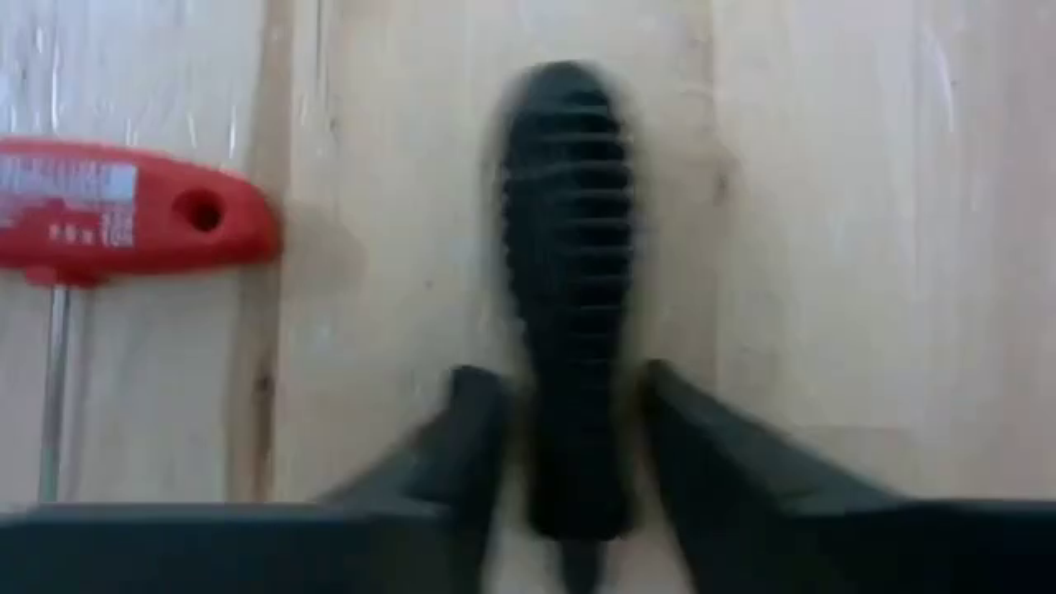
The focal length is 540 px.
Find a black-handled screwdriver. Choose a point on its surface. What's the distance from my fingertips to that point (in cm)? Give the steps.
Where the fingertips would meet: pixel (581, 395), depth ~ 11.0 cm
Black-handled screwdriver: pixel (568, 246), depth ~ 8.5 cm
Forward = object depth - fingertip depth = 8.5 - 11.0 = -2.5 cm
Right of the fingertips ~ -0.4 cm
Down from the fingertips ~ -2.8 cm
Straight-line distance = sqrt(forward**2 + right**2 + down**2) = sqrt((-2.5)**2 + (-0.4)**2 + (-2.8)**2) = 3.8 cm
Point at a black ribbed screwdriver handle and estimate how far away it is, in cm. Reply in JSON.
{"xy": [570, 279], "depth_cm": 8.5}
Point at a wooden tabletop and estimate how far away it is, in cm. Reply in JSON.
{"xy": [860, 246], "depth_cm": 10.2}
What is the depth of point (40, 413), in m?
0.103
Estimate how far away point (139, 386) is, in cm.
10.3
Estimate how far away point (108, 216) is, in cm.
8.8
